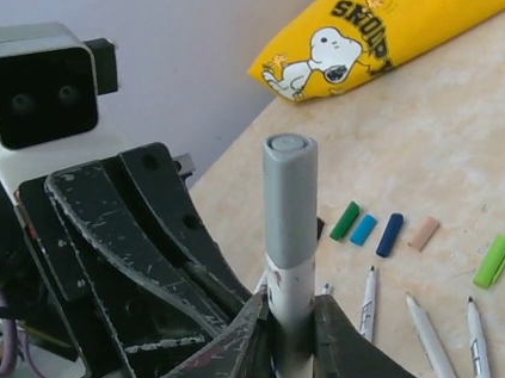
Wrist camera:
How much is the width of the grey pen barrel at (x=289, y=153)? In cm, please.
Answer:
My estimate is 1.1 centimeters.
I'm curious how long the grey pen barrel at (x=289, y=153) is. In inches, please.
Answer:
1.2 inches or so.
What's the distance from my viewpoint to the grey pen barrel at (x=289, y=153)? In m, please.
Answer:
Close to 0.096 meters.
